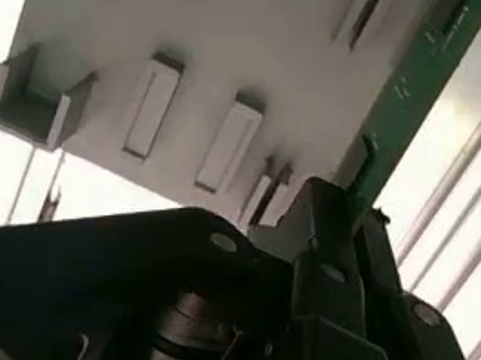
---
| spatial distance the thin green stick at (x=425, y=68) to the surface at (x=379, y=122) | 1.6 centimeters. |
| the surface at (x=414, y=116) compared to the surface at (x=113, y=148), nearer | The surface at (x=414, y=116). |
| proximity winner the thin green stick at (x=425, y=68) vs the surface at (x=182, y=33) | The thin green stick at (x=425, y=68). |
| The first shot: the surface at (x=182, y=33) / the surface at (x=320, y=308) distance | 29.3 centimeters. |
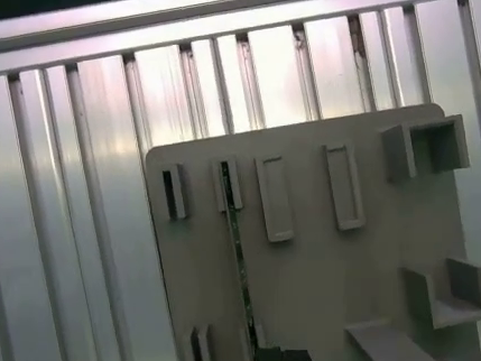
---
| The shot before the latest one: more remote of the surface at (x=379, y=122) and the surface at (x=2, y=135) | The surface at (x=2, y=135). |
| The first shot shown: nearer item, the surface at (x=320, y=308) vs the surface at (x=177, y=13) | The surface at (x=320, y=308). |
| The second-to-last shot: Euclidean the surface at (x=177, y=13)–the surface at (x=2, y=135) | 12.8 centimeters. |
